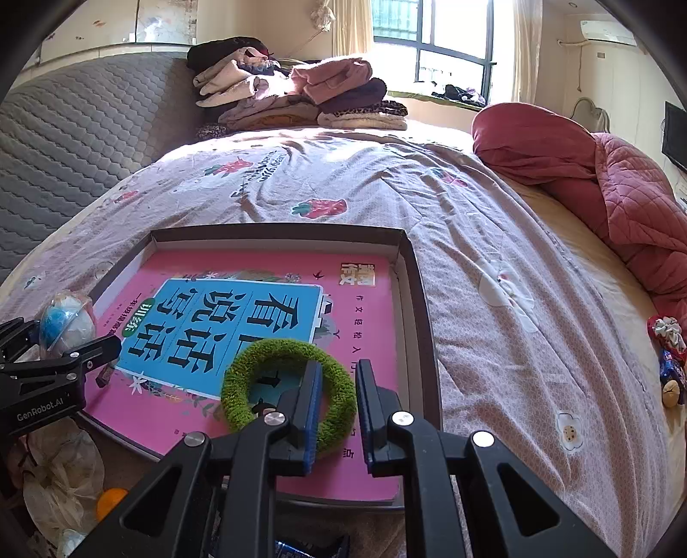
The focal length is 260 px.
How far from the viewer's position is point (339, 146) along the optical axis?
22.26 inches

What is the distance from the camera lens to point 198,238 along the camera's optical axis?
261 millimetres

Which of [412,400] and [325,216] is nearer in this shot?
[412,400]

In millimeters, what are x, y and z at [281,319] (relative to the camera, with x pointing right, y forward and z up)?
(-45, 194, -15)

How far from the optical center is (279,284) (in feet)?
0.734

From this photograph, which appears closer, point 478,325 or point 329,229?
point 478,325

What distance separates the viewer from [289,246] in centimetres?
25.8

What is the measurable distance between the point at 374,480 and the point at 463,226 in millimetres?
305

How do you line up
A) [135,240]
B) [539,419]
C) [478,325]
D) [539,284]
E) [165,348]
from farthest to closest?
[135,240], [539,284], [478,325], [165,348], [539,419]

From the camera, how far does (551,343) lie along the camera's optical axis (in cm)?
17.2

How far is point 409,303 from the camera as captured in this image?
0.193m

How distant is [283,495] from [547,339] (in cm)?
22.7

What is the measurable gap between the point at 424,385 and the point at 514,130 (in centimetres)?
72.4

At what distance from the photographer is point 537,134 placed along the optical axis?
1.407 feet

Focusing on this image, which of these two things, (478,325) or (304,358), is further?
(478,325)

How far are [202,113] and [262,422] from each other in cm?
145.2

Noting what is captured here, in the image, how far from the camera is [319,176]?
16.60 inches

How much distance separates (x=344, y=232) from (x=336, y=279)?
52 millimetres

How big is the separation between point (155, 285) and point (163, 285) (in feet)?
0.042

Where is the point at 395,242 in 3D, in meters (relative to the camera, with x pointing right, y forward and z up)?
(0.052, 0.245, 0.055)

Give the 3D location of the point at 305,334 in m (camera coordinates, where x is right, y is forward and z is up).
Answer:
(-0.025, 0.184, -0.024)

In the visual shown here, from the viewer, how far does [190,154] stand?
60.8cm

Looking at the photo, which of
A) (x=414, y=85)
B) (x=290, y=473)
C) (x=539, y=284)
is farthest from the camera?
(x=414, y=85)
